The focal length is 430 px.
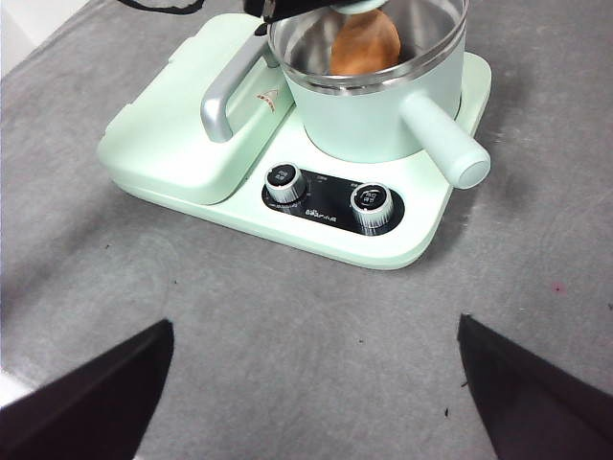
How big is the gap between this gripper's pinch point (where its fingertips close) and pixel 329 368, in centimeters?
24.6

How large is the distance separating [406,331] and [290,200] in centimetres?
15.0

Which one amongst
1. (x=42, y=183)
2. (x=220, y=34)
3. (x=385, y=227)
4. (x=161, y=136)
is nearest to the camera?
(x=385, y=227)

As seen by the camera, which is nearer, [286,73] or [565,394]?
[565,394]

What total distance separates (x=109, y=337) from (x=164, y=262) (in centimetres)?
8.9

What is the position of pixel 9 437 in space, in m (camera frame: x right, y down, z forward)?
(-0.049, 0.034, 0.069)

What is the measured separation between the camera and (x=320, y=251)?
0.376m

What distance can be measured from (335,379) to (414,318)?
0.267ft

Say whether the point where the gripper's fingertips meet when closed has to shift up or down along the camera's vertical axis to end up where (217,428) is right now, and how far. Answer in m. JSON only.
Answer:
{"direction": "down", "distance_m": 0.131}

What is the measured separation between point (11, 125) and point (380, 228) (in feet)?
2.135

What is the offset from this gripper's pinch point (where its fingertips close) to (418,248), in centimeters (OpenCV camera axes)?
(8.1, -1.4, 21.8)

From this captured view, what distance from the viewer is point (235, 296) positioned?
41.4cm

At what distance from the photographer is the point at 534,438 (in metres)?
0.086

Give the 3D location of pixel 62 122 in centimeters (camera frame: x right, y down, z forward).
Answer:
(-37.9, -16.1, 65.5)

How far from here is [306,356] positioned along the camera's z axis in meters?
0.364

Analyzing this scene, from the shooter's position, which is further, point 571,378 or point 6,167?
point 6,167

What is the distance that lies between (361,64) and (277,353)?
9.99 inches

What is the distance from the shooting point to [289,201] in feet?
1.271

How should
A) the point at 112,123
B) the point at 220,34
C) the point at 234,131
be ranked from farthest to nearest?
the point at 220,34, the point at 112,123, the point at 234,131

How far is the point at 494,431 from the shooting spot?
0.102 metres

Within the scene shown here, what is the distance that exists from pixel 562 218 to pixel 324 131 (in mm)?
222

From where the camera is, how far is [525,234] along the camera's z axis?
0.379 meters

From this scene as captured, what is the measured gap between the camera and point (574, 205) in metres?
0.383

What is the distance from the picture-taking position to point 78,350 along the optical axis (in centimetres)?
42.2

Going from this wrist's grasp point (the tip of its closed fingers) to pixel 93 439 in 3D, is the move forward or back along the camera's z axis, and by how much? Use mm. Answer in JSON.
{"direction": "back", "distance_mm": 37}

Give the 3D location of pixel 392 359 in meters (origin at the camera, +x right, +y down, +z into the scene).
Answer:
(0.062, 0.105, 0.346)
